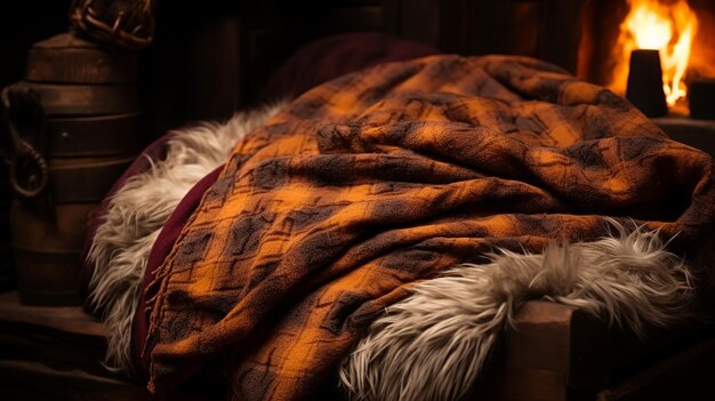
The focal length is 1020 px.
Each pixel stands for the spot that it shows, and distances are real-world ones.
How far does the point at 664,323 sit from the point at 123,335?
863mm

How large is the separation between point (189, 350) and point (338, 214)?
0.29 m

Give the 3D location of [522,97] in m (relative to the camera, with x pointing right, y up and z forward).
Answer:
(0.33, 0.21, 2.05)

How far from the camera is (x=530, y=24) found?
101 inches

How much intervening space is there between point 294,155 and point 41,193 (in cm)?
57

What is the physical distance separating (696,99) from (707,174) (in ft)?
1.86

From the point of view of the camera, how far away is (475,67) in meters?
2.15

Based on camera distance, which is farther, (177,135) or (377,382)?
(177,135)

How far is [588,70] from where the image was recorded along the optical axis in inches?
96.7

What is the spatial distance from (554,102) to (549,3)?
0.57m

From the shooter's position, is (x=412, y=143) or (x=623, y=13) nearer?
(x=412, y=143)

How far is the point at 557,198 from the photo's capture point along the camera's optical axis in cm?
155

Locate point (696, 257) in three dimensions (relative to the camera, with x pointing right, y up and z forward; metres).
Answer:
(0.51, -0.09, 1.53)

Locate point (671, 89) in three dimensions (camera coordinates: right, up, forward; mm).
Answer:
(706, 250, 2289)

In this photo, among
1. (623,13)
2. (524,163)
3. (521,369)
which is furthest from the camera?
(623,13)

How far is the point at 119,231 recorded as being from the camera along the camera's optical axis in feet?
5.87

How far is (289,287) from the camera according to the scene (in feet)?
4.58

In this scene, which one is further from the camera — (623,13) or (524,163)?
(623,13)

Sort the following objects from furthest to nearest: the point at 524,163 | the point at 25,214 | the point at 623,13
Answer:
1. the point at 623,13
2. the point at 25,214
3. the point at 524,163

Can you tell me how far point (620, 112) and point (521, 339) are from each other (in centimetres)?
66

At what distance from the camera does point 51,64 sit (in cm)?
196

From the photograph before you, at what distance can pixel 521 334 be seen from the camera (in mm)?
1288

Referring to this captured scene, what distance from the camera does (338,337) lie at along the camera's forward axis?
1.33 metres
